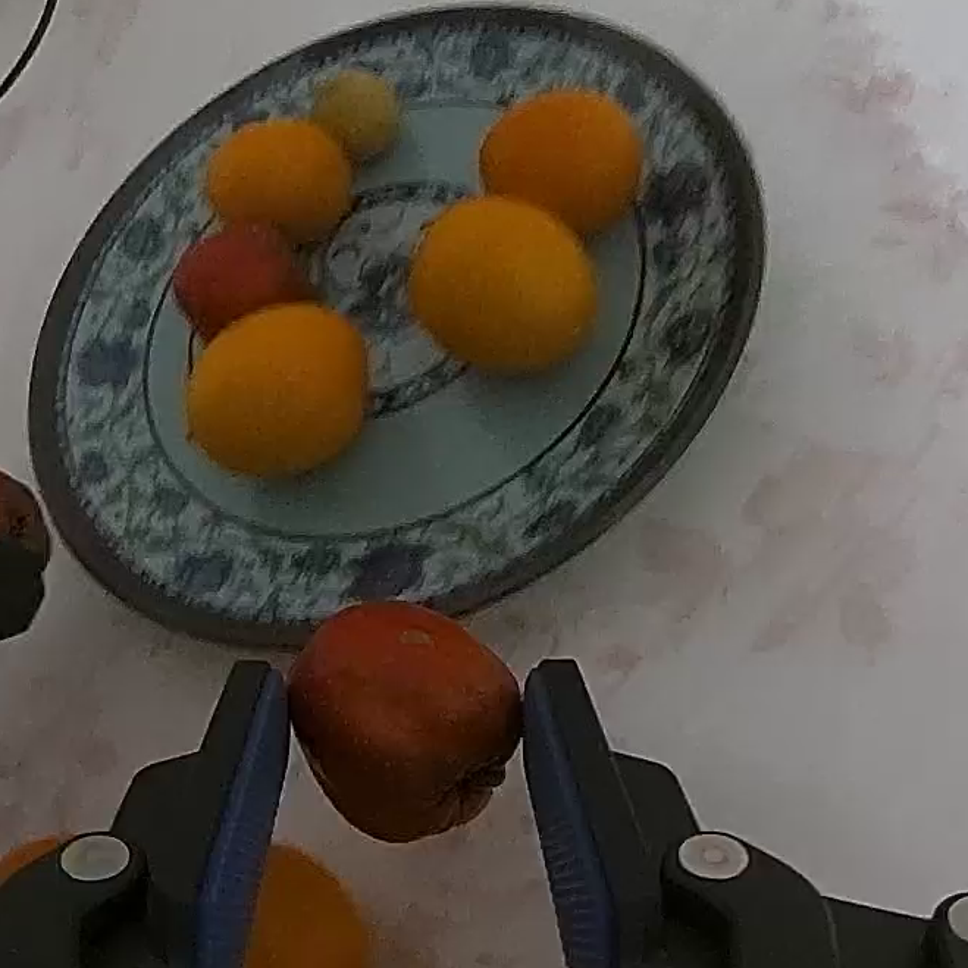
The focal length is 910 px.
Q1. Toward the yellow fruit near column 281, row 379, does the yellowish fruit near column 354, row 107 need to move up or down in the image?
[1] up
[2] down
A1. 2

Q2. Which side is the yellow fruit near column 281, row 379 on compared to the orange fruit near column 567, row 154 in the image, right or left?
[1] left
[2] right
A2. 1

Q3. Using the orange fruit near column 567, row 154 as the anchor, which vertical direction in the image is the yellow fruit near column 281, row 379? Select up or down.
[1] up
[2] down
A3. 2

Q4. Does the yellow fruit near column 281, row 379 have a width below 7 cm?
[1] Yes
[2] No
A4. 1

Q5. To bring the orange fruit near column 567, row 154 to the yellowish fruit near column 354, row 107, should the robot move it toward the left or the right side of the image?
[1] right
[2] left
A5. 2

